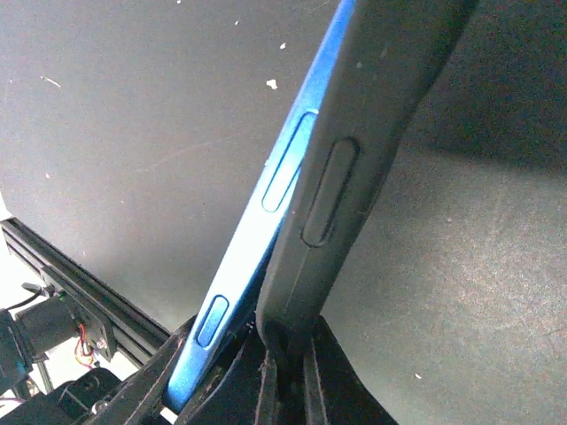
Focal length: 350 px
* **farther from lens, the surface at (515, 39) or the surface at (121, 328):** The surface at (121, 328)
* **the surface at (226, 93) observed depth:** 0.190 metres
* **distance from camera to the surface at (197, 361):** 0.084 metres
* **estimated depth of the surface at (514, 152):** 0.116 metres
